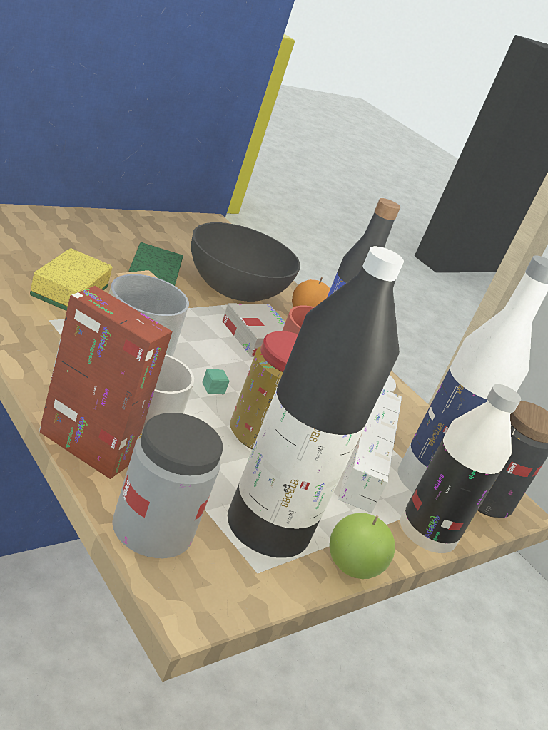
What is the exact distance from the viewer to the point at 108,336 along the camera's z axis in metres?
0.755

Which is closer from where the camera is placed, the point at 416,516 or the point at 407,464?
the point at 416,516

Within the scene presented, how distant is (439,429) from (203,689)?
93.9 centimetres

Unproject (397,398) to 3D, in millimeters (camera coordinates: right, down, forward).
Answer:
(156, 42, 1043)

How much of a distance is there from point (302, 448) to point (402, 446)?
33.8cm

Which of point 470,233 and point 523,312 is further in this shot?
point 470,233

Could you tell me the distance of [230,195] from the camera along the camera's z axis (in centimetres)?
148.8

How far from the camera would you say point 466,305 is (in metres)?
3.749

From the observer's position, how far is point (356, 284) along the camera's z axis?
689mm

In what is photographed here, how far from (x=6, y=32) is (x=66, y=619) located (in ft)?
3.580

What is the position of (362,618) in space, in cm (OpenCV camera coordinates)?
(20.4, 58.4, 190.5)

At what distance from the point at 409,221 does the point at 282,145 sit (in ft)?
3.206

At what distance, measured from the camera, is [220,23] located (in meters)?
1.273

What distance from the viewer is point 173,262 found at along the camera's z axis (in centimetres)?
121.0

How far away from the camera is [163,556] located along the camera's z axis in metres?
0.742

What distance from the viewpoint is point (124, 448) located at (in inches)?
31.81

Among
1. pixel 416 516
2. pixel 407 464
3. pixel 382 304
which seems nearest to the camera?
pixel 382 304

